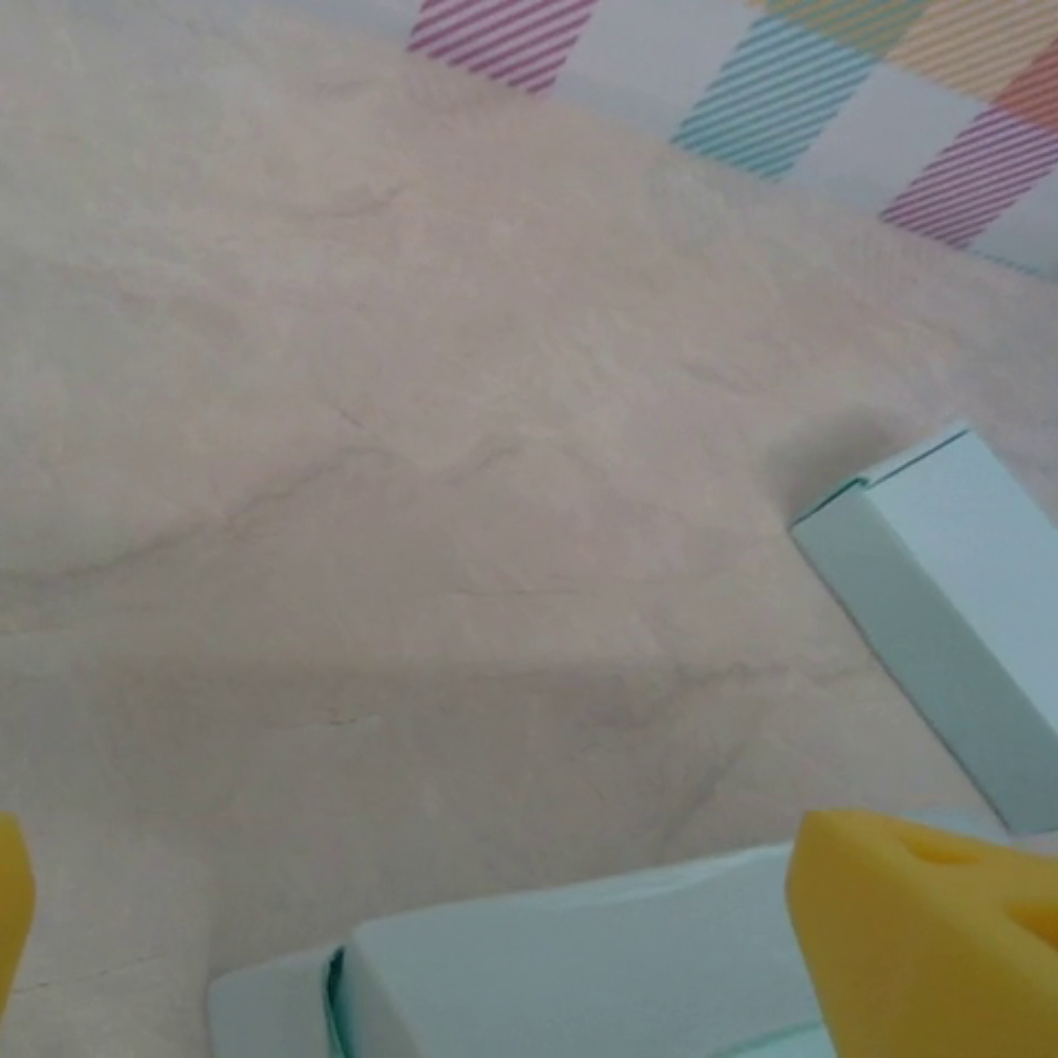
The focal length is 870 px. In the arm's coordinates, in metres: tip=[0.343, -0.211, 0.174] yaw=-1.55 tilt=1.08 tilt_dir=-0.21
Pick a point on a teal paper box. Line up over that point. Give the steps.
Teal paper box: pixel (979, 607)
Where the gripper would land: (161, 994)
Offset right in the picture ≈ 0.289 m
Offset up in the picture ≈ 0.138 m
Picture right, in the arm's axes = (cos(yaw), sin(yaw)) = (cos(-1.55), sin(-1.55)) = (0.021, -1.000)
Picture up, in the arm's axes = (-sin(yaw), cos(yaw)) = (1.000, 0.021)
Move = offset right × picture right + offset up × picture up = 0.289 × (0.021, -1.000) + 0.138 × (1.000, 0.021) = (0.144, -0.286) m
Target = tip + move = (0.343, -0.211) + (0.144, -0.286) = (0.487, -0.497) m
Length of the move = √(0.144² + (-0.286)²) = 0.320 m
Lined up before the move (within 0.02 m)? 0.320 ≥ 0.02, so no
